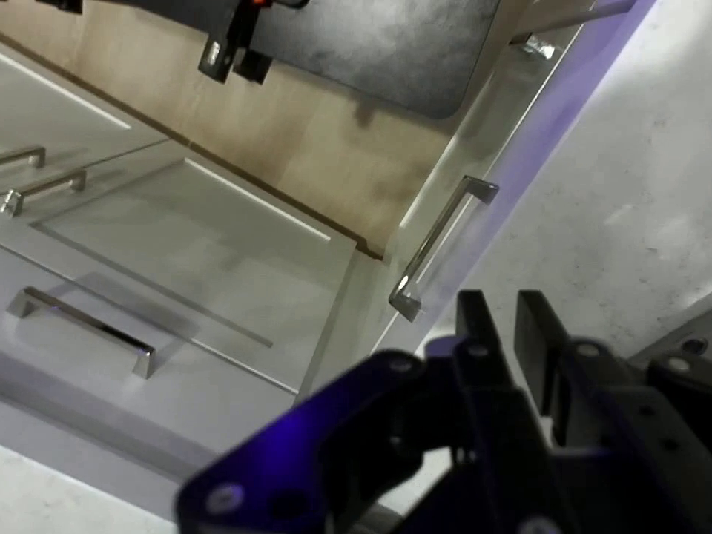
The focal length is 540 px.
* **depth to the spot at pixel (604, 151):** 29.8 cm
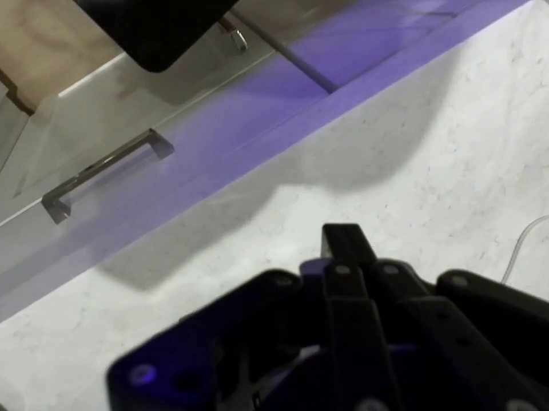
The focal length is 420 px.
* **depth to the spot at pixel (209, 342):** 9.4 cm
